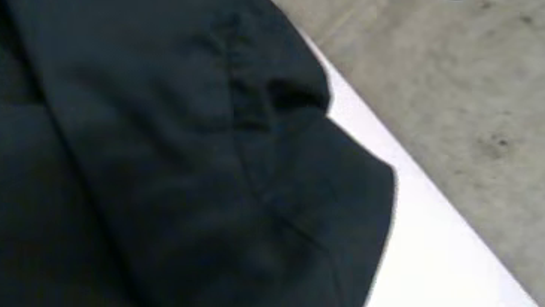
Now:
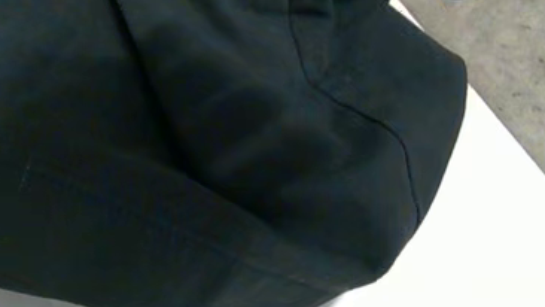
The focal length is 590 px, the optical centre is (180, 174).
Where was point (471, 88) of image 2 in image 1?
[417, 166]
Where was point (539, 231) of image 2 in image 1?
out of view
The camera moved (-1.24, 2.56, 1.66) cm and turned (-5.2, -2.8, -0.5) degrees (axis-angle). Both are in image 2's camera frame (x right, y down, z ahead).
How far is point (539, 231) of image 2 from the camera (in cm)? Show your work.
Same point in image 1: out of view, so can't triangulate
Depth: about 47.0 cm
